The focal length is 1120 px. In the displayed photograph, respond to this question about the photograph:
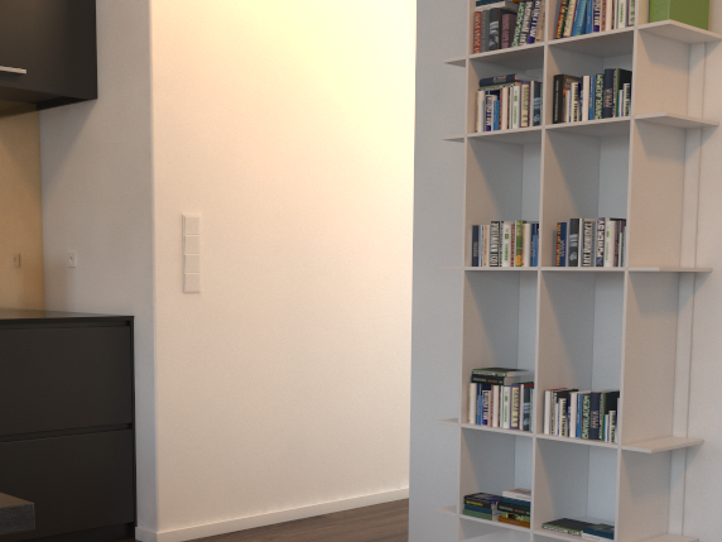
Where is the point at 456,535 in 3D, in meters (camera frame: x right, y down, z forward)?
(0.25, 0.68, 2.84)

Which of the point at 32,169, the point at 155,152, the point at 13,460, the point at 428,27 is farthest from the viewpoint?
the point at 32,169

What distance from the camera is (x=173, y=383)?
4304mm

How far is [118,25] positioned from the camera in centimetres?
440

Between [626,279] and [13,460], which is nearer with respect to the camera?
[626,279]

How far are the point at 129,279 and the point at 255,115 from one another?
0.84 metres

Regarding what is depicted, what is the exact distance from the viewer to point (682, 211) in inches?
104

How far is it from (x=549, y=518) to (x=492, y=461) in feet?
0.88

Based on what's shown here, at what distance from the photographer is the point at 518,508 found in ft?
8.88

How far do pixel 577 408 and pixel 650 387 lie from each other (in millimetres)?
175

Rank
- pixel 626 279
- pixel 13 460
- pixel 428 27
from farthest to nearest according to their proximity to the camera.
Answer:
pixel 13 460, pixel 428 27, pixel 626 279

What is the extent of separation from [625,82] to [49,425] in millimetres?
2505

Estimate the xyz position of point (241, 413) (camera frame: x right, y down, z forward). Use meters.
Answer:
(-0.49, 0.58, 4.53)

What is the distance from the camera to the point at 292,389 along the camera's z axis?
186 inches

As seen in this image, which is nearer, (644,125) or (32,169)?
(644,125)

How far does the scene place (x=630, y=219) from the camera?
2.50 m

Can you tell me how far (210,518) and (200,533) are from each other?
8cm

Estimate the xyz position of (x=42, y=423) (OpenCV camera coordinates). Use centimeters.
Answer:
(-118, 56, 407)

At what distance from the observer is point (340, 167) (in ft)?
16.1

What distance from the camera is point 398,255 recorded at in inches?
203

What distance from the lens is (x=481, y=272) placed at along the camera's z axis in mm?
2884

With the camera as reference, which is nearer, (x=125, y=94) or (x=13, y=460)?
(x=13, y=460)

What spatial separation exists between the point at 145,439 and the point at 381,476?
1269 millimetres
